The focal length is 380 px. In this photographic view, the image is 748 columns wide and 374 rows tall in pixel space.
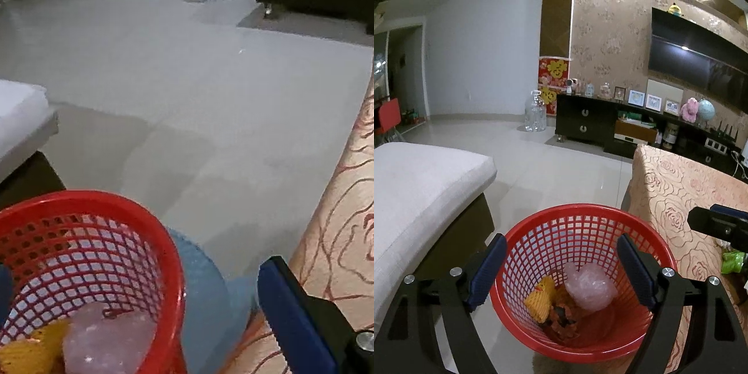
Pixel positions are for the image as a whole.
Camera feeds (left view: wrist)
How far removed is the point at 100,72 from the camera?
4.727ft

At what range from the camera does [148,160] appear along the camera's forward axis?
3.315ft

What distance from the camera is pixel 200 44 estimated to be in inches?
55.10

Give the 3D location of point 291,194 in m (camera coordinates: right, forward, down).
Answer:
(0.232, 0.833, 0.017)

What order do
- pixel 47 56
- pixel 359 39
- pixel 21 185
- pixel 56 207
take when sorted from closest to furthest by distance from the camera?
1. pixel 56 207
2. pixel 21 185
3. pixel 359 39
4. pixel 47 56

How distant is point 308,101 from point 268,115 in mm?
131

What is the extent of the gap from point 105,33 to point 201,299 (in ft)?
5.353

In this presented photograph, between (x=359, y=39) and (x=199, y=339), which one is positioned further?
(x=359, y=39)

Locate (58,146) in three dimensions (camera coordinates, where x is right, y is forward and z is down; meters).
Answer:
(-0.404, 1.162, -0.126)

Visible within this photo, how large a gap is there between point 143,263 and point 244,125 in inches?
31.69

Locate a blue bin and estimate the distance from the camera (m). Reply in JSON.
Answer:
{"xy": [208, 307], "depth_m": 0.378}

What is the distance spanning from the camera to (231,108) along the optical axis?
3.567 ft

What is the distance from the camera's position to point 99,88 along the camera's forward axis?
53.25 inches

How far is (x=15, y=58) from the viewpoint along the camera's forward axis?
1847 millimetres

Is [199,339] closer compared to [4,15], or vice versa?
[199,339]

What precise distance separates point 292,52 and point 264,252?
30.66 inches

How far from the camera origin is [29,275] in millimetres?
305

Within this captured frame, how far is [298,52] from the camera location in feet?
3.990
